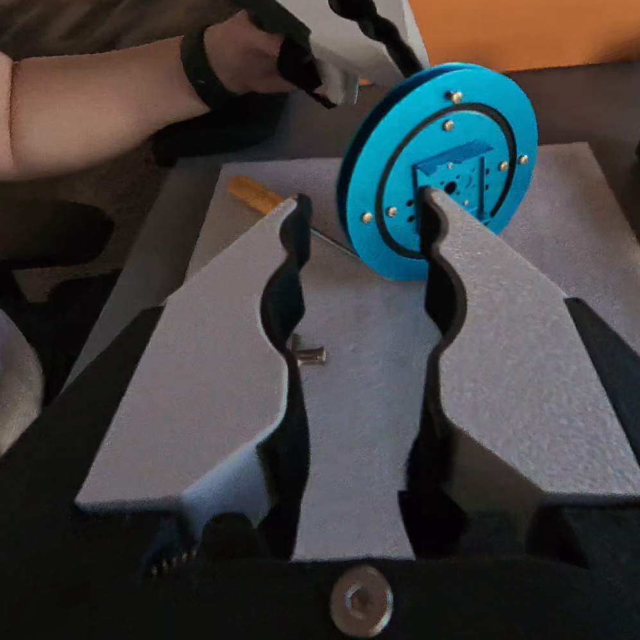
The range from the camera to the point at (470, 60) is 426 millimetres.
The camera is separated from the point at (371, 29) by 279 millimetres.
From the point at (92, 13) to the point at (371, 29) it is 2942 millimetres.
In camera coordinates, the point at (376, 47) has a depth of 245 millimetres.
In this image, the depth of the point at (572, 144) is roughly 358 millimetres.
